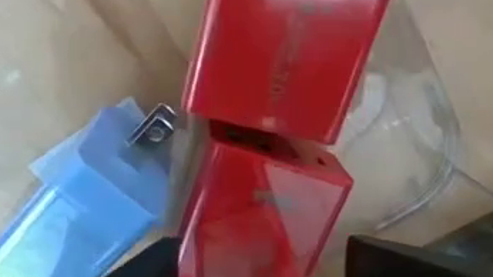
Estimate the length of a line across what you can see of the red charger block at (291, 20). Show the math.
True span ≈ 4.3 cm
Edge pixels: (208, 1), (371, 40)
Apparent span = sqrt((371 - 208)^2 + (40 - 1)^2) = 168 px
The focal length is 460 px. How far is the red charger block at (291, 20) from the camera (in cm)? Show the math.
Distance = focal length * true span / apparent span = 460 * 4.3 / 168 = 11.8 cm
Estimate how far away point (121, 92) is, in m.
0.152
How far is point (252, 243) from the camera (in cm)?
11.8
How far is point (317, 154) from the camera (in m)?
0.144
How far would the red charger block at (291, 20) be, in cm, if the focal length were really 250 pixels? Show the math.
Distance = focal length * true span / apparent span = 250 * 4.3 / 168 = 6.4 cm
